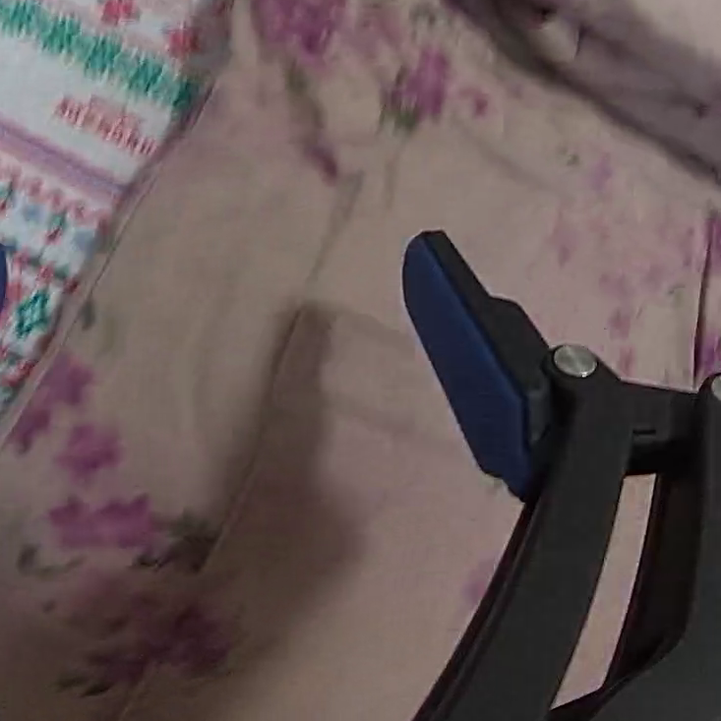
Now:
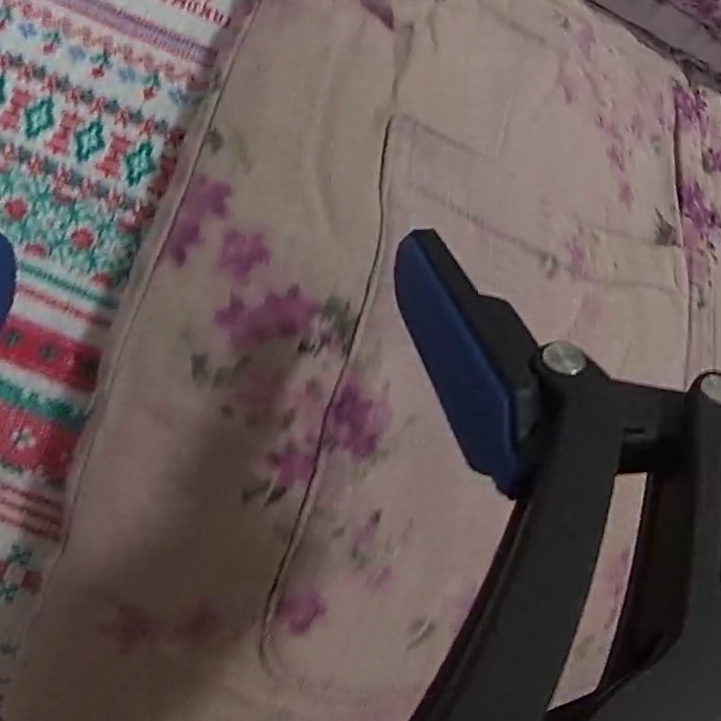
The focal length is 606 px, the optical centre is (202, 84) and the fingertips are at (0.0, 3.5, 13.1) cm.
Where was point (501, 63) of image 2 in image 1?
[477, 218]
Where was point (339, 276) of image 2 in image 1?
[197, 493]
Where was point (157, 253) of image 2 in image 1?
[10, 430]
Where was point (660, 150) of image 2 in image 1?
[681, 299]
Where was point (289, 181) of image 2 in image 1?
[159, 377]
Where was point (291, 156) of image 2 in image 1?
[167, 347]
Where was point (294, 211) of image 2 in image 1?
[157, 413]
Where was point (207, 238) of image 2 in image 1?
[56, 428]
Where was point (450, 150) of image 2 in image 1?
[374, 345]
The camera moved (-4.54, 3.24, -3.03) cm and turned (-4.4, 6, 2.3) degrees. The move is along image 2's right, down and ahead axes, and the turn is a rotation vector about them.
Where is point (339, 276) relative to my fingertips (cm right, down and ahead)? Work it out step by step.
In image 1: (197, 493)
Lens distortion: significant, but it mostly cancels in the depth
Corrected for the turn = (197, 493) rotated by (4.4, -6, -2.3) degrees = (150, 431)
Disparity in x = 150 - 339 = -189 px
Pixels from centre = 150 - 202 = -52 px
Depth = (focal length * move right - pixels from centre * move ahead) / disparity = (606 * (-4.54) - (-52) * (-3.03)) / (-189) = (-2751.24 - 157.56) / (-189) = -2908.8 / (-189) = 15.4 cm
Right of the camera: about 3.7 cm
Down from the camera: about 5.2 cm
Offset = (right, down, depth) - fingertips = (3.7, 5.2, 15.4) - (0.0, 3.5, 13.1) = (3.7, 1.7, 2.3) cm
Between the fingers? no
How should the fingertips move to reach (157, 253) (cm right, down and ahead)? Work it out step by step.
In image 1: (10, 430)
Lens distortion: too large to triangulate
Estimated depth: about 15.5 cm
Right of the camera = (x - centre x) * depth / focal length = (157 - 202) * 15.5 / 606 = -1.2 cm
Down from the camera = (y - centre y) * depth / focal length = (253 - 84) * 15.5 / 606 = 4.3 cm
Offset = (right, down, depth) - fingertips = (-1.2, 4.3, 15.5) - (0.0, 3.5, 13.1) = (-1.2, 0.8, 2.4) cm
Between the fingers? no
